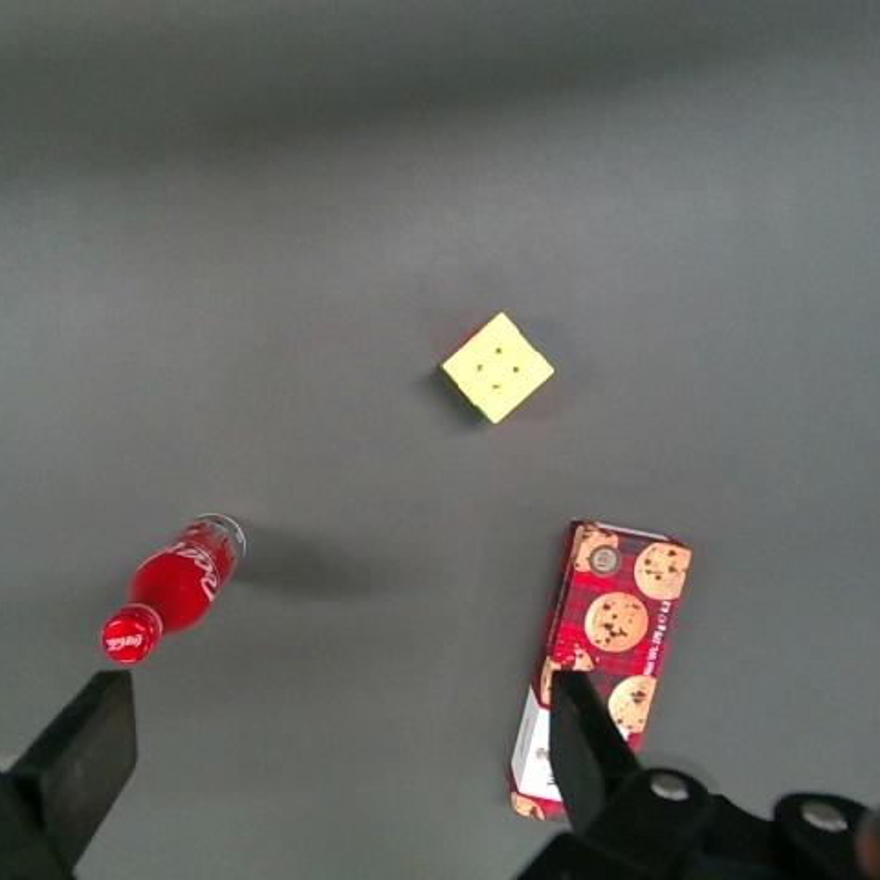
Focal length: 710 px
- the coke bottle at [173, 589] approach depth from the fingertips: 279 mm.
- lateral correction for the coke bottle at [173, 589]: Left.
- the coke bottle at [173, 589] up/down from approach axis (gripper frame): Down 76 mm.
